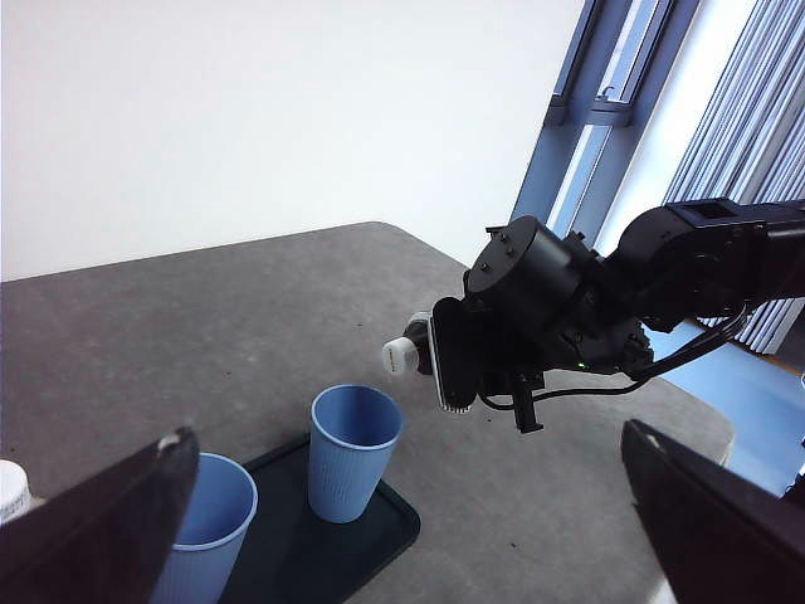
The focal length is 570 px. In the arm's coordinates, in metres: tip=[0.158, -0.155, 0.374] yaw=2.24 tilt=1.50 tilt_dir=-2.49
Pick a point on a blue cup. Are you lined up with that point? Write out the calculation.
Blue cup: at (356, 430)
Where the gripper would land if lowered straight down: below the image
Error right in the image ≈ 0.001 m
Error up in the image ≈ 0.351 m
Image right, in the arm's axes = (cos(yaw), sin(yaw)) = (cos(2.24), sin(2.24)) = (-0.620, 0.784)
Image up, in the arm's axes = (-sin(yaw), cos(yaw)) = (-0.784, -0.620)
Move = error right × image right + error up × image up = 0.001 × (-0.620, 0.784) + 0.351 × (-0.784, -0.620) = (-0.276, -0.217) m
Goal = tip + move = (0.158, -0.155) + (-0.276, -0.217) = (-0.118, -0.372) m
Distance to move = √((-0.276)² + (-0.217)²) = 0.351 m
Lined up (within 0.02 m)? 0.351 ≥ 0.02, so no
